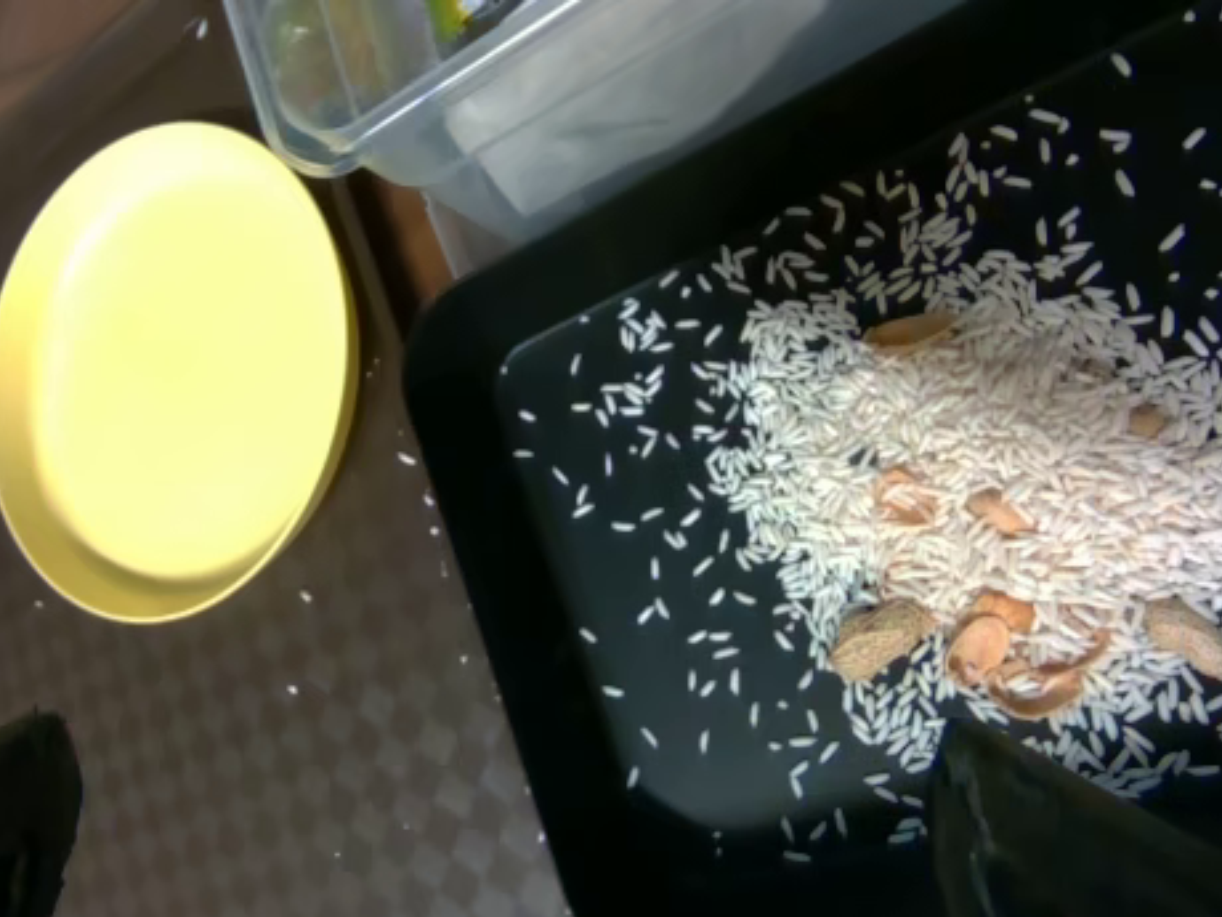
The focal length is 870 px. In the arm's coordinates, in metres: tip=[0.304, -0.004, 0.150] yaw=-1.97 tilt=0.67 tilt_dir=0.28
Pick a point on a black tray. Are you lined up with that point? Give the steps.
Black tray: pixel (678, 881)
Where the gripper would land, going straight down: (751, 645)
Offset right in the image ≈ -0.021 m
Offset up in the image ≈ -0.066 m
Image right, in the arm's axes = (cos(yaw), sin(yaw)) = (cos(-1.97), sin(-1.97)) = (-0.389, -0.921)
Image up, in the arm's axes = (-sin(yaw), cos(yaw)) = (0.921, -0.389)
Move = offset right × image right + offset up × image up = -0.021 × (-0.389, -0.921) + (-0.066) × (0.921, -0.389) = (-0.053, 0.045) m
Goal = tip + move = (0.304, -0.004) + (-0.053, 0.045) = (0.251, 0.041) m
Length of the move = √((-0.053)² + 0.045²) = 0.070 m
Lined up (within 0.02 m)? 0.070 ≥ 0.02, so no
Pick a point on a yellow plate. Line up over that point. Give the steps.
Yellow plate: pixel (171, 354)
Where the gripper would land, going straight down: (751, 645)
Offset right in the image ≈ -0.215 m
Offset up in the image ≈ 0.098 m
Image right, in the arm's axes = (cos(yaw), sin(yaw)) = (cos(-1.97), sin(-1.97)) = (-0.389, -0.921)
Image up, in the arm's axes = (-sin(yaw), cos(yaw)) = (0.921, -0.389)
Move = offset right × image right + offset up × image up = -0.215 × (-0.389, -0.921) + 0.098 × (0.921, -0.389) = (0.174, 0.160) m
Goal = tip + move = (0.304, -0.004) + (0.174, 0.160) = (0.478, 0.156) m
Length of the move = √(0.174² + 0.160²) = 0.236 m
Already lined up (within 0.02 m)? 0.236 ≥ 0.02, so no
